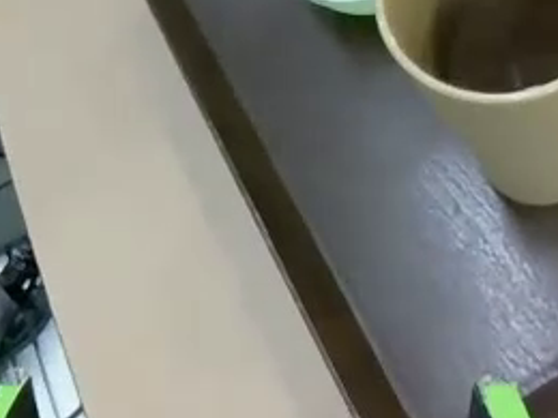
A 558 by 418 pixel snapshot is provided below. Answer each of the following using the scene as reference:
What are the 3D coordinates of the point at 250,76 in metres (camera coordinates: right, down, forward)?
(-0.017, -0.081, 0.467)

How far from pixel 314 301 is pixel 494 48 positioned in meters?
0.154

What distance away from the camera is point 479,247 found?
384 millimetres

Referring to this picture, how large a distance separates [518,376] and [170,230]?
0.223 meters

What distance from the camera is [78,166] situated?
51.4 cm

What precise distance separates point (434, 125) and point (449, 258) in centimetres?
7.3

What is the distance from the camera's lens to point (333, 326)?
1.282ft

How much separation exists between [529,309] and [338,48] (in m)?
0.187

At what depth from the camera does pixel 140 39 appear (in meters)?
0.521

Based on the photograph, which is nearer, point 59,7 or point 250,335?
point 250,335

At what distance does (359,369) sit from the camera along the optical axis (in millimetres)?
382

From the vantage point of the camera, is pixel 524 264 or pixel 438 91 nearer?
pixel 438 91

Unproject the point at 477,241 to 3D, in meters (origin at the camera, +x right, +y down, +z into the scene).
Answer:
(0.100, 0.017, 0.385)

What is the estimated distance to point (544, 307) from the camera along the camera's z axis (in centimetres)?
36.3

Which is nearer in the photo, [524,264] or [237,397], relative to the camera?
[524,264]

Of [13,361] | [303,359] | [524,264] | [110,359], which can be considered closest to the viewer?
[524,264]

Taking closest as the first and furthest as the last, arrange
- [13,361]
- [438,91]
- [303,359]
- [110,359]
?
[438,91], [303,359], [110,359], [13,361]

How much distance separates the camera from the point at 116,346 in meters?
0.463

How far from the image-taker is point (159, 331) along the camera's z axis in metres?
0.454

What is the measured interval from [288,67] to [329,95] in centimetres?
3.4

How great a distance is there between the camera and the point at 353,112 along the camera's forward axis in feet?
1.419

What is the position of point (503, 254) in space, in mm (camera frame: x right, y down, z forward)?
(112, 23, 378)

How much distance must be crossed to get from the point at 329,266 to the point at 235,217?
0.230ft
